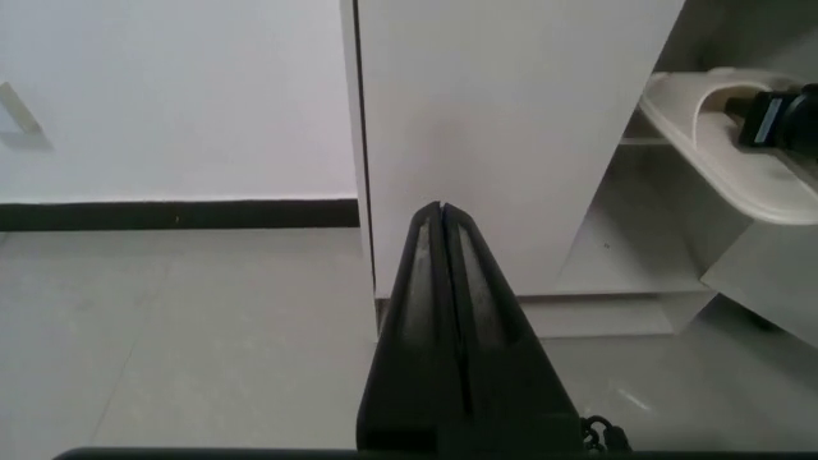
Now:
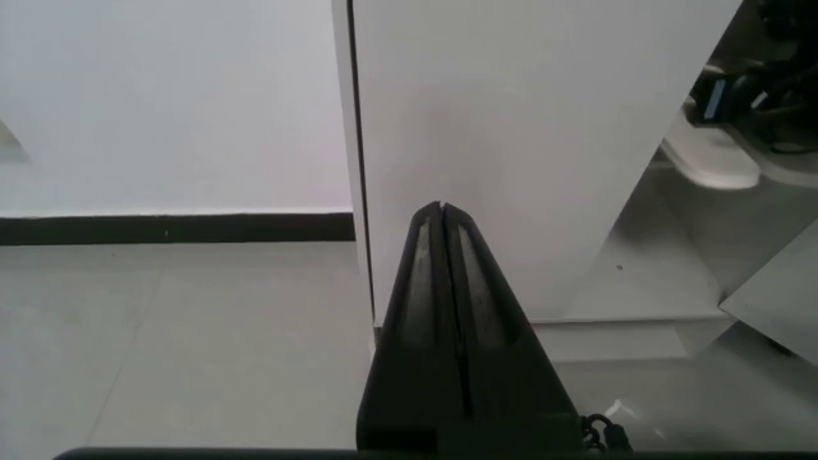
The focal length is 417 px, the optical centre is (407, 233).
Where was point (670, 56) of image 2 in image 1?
[634, 32]
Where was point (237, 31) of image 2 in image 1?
[247, 23]
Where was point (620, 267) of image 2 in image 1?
[606, 244]
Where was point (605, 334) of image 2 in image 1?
[594, 311]
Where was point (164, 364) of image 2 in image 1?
[175, 341]
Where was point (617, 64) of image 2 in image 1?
[589, 39]
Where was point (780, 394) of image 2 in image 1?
[759, 365]
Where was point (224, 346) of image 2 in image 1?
[232, 324]
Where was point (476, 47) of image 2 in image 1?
[465, 24]
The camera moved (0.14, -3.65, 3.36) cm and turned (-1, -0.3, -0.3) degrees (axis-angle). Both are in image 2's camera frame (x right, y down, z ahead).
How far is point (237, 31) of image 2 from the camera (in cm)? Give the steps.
Same point in image 1: (247, 23)
Lens distortion: small
With the camera's turn undone = (247, 23) rotated by (1, 0.3, 0.3) degrees = (249, 13)
Disparity in y = 13 - 31 = -18 px
Pixels from centre = 13 - 233 = -220 px
Depth = (focal length * move down - pixels from centre * move ahead) / disparity = (417 * (-3.65) - (-220) * 3.36) / (-18) = (-1522.05 - (-739.2)) / (-18) = -782.85 / (-18) = 43.5 cm
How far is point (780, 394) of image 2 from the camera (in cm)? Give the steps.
Same point in image 1: (759, 365)
Lens distortion: too large to triangulate
Estimated depth ≈ 56.1 cm
